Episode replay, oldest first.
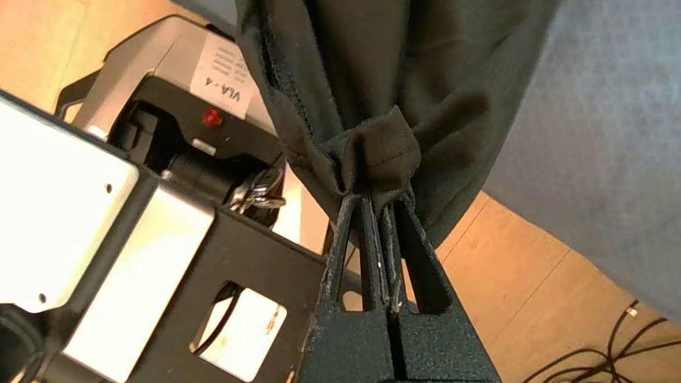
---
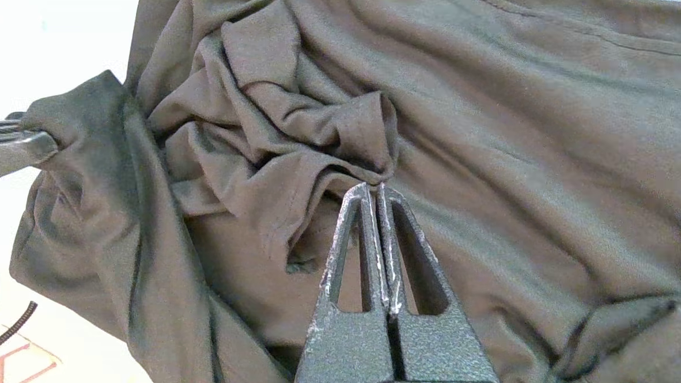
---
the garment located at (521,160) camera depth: 17.1cm
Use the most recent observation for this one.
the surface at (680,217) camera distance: 15.8cm
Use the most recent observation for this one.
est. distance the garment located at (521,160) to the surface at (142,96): 21.4cm
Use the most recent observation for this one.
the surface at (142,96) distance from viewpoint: 22.4cm
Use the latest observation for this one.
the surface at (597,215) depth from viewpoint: 16.7cm
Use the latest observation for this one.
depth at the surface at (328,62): 19.7cm
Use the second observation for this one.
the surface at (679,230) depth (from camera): 15.9cm
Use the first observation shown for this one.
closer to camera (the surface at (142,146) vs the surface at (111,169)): The surface at (111,169)
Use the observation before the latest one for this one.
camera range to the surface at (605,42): 18.4cm
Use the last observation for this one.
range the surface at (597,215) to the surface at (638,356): 6.3cm
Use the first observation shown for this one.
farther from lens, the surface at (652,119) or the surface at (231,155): The surface at (231,155)
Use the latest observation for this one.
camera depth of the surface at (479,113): 17.3cm
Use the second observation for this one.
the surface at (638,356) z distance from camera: 15.7cm
